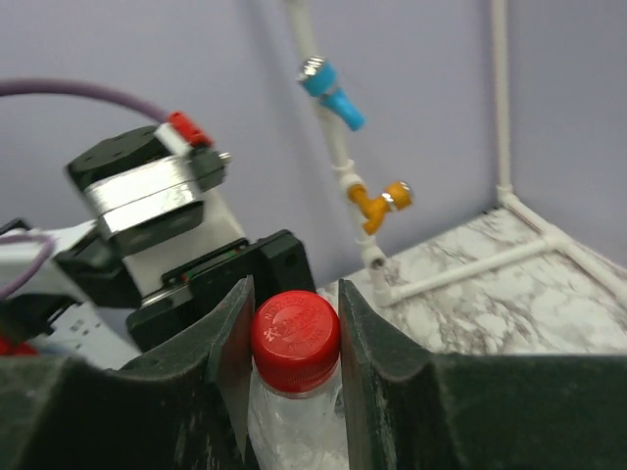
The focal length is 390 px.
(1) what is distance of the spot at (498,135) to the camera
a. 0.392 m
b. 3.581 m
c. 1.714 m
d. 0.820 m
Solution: d
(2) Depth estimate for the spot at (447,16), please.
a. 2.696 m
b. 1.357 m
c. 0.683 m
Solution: c
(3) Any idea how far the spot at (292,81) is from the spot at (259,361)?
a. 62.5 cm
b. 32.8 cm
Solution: a
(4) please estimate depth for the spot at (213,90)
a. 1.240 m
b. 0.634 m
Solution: b
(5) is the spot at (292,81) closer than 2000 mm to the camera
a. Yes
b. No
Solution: a
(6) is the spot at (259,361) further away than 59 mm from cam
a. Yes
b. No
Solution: a
